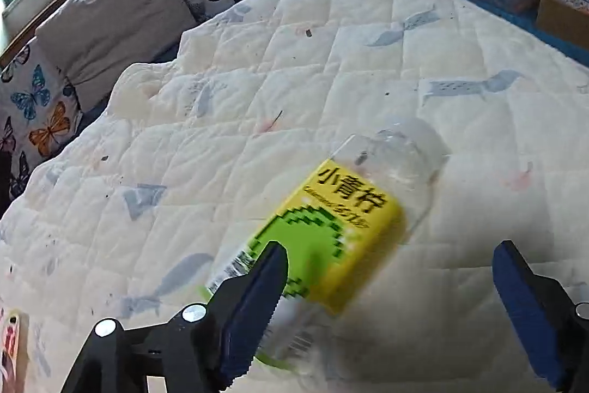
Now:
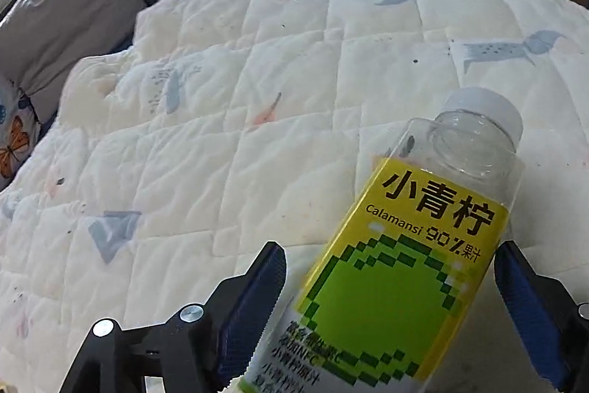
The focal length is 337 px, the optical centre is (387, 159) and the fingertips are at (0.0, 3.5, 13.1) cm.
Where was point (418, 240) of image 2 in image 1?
[329, 211]
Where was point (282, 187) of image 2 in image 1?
[268, 178]
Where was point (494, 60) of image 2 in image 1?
[451, 95]
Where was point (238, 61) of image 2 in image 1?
[256, 83]
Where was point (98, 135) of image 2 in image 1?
[141, 127]
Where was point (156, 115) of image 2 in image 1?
[188, 118]
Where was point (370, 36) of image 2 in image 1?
[358, 71]
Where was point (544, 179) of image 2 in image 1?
[465, 192]
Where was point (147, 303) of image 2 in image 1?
[158, 250]
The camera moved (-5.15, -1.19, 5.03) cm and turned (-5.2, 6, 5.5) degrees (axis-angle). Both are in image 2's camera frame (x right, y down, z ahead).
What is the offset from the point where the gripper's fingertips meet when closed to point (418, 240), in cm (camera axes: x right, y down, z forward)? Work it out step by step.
In image 1: (329, 211)
Lens distortion: small
With the camera's turn undone = (329, 211) rotated by (5.2, -6, -5.5) degrees = (297, 188)
Shift in x = 297 - 418 = -121 px
Pixels from centre = 297 - 387 = -90 px
Depth = (focal length * move right - pixels from centre * move ahead) / shift = (337 * (-5.15) - (-90) * 5.03) / (-121) = (-1735.55 - (-452.7)) / (-121) = -1282.85 / (-121) = 10.6 cm
Right of the camera = (x - centre x) * depth / focal length = (418 - 387) * 10.6 / 337 = 1.0 cm
Down from the camera = (y - centre y) * depth / focal length = (240 - 159) * 10.6 / 337 = 2.5 cm
Offset = (right, down, depth) - fingertips = (1.0, 2.5, 10.6) - (0.0, 3.5, 13.1) = (1.0, -1.0, -2.5) cm
Is that point where the fingertips would close? maybe
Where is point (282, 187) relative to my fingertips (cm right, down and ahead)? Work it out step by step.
In image 1: (268, 178)
Lens distortion: small
With the camera's turn undone = (268, 178) rotated by (5.2, -6, -5.5) degrees = (228, 161)
Shift in x = 228 - 282 = -54 px
Pixels from centre = 228 - 387 = -159 px
Depth = (focal length * move right - pixels from centre * move ahead) / shift = (337 * (-5.15) - (-159) * 5.03) / (-54) = (-1735.55 - (-799.77)) / (-54) = -935.78 / (-54) = 17.3 cm
Right of the camera ~ -5.6 cm
Down from the camera ~ 1.5 cm
Offset = (right, down, depth) - fingertips = (-5.6, 1.5, 17.3) - (0.0, 3.5, 13.1) = (-5.6, -2.0, 4.2) cm
Is that point where the fingertips would close? no
